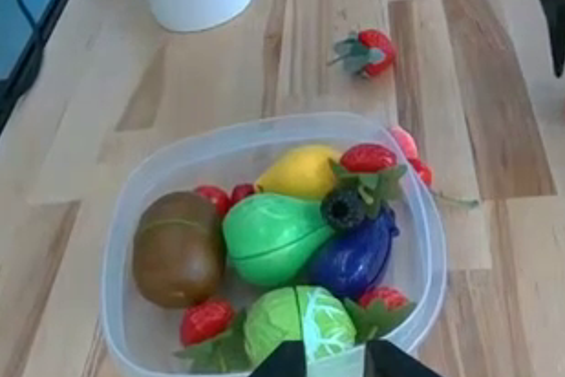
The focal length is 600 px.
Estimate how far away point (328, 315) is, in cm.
26.4
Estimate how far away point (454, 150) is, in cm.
38.1
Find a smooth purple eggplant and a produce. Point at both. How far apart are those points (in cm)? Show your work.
Smooth purple eggplant: pixel (350, 262), depth ≈ 28.2 cm
Produce: pixel (178, 246), depth ≈ 30.4 cm
Difference in the image plane ≈ 8.5 cm
Depth difference = 30.4 - 28.2 = 2.2 cm
Distance = sqrt(difference in the image plane^2 + depth difference^2) = sqrt(8.5^2 + 2.2^2) = 8.8 cm
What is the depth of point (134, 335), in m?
0.335
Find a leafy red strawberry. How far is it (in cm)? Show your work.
Location: (366, 50)
Edge pixels: (337, 53), (395, 53)
Size in the image = 395 - 337 = 58 px
Real size ≈ 4.2 cm
Depth = focal length * real size / size in the image = 600 * 4.2 / 58 = 43.4 cm
